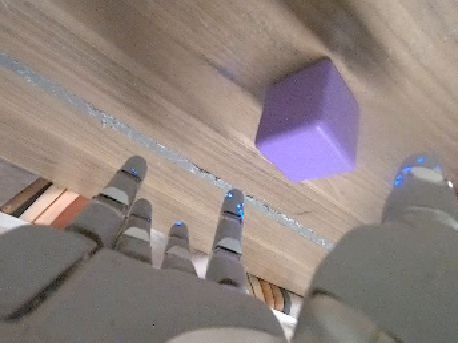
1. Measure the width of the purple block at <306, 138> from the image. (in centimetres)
5.7 cm
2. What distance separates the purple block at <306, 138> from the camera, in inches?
5.7 in
